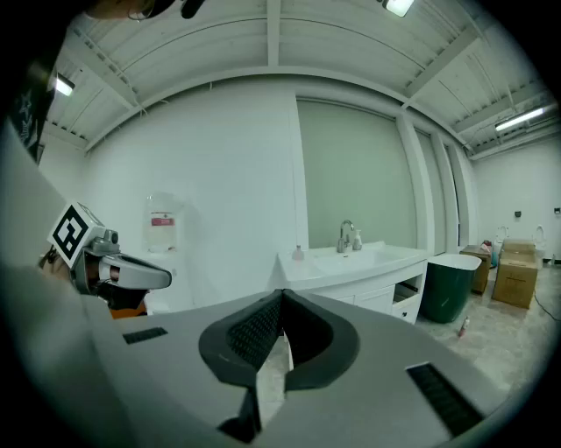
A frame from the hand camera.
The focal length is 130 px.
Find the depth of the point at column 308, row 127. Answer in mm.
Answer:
~1223 millimetres
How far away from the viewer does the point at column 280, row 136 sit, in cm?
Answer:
~103.6 centimetres
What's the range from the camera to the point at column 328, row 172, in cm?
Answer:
~123.3 centimetres
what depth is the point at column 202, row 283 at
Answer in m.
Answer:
~1.019 metres
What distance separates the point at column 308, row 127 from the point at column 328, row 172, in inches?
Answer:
~22.0 inches
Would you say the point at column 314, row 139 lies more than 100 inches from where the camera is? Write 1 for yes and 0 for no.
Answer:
0
